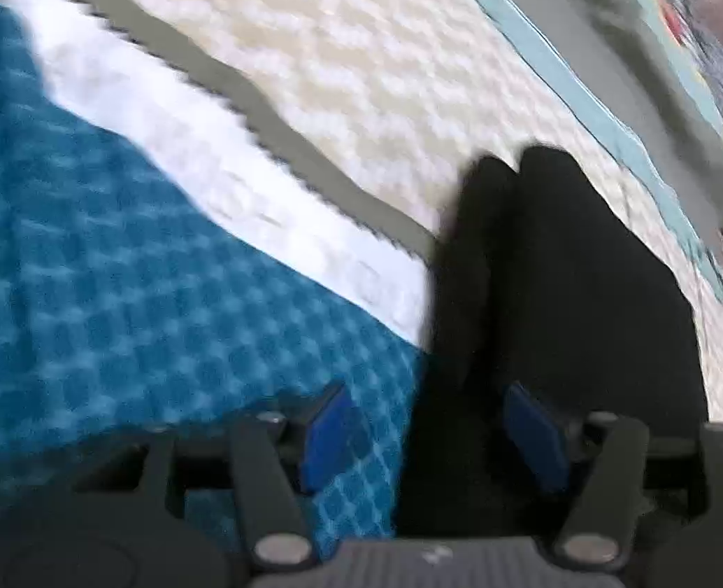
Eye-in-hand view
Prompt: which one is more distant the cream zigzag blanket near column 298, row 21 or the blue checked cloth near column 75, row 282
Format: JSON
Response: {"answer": "cream zigzag blanket"}

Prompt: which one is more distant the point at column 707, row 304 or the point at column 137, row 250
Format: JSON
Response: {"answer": "point at column 707, row 304"}

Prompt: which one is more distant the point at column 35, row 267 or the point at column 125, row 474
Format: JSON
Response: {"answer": "point at column 35, row 267"}

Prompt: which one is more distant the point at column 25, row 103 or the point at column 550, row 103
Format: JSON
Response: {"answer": "point at column 550, row 103"}

